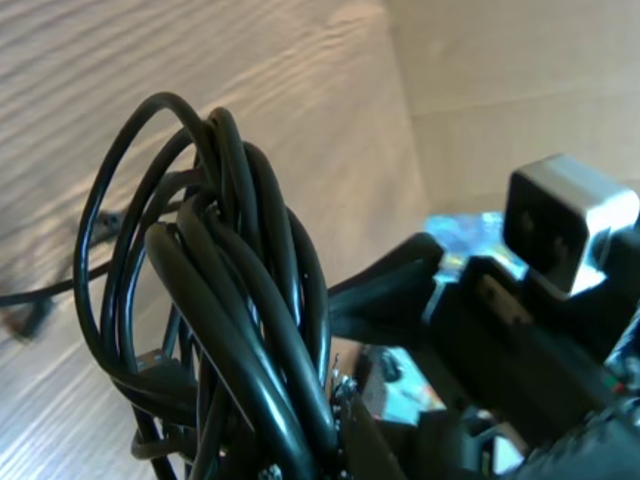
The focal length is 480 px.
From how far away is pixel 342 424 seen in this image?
0.077m

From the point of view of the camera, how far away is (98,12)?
28.6 cm

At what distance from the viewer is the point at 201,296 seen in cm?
8.3

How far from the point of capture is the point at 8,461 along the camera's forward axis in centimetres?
22.9

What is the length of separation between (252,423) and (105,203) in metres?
0.247

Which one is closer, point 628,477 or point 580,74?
point 628,477

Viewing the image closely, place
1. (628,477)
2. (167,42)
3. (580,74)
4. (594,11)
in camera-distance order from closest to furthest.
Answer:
(628,477) → (167,42) → (594,11) → (580,74)

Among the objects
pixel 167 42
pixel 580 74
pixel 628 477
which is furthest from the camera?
pixel 580 74

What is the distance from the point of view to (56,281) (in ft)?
0.839

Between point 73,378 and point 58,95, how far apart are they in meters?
0.156

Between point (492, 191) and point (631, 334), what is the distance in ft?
2.431

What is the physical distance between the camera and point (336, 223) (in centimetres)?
57.3

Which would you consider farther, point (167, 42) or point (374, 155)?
point (374, 155)

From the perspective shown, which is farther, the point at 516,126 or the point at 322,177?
the point at 516,126

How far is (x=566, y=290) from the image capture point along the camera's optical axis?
7.30 inches

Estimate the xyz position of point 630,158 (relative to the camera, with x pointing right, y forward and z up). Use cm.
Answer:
(49.4, 76.1, 13.0)

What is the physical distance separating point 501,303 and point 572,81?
656 mm

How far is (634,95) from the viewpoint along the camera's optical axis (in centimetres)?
71.1

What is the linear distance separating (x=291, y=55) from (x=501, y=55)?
42.0 centimetres

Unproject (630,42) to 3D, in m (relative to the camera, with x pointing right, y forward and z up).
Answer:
(0.442, 0.679, 0.283)

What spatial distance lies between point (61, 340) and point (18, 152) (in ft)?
0.330

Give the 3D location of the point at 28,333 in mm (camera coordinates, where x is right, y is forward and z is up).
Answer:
(-148, 242, -47)

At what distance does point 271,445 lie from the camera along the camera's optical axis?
71 millimetres
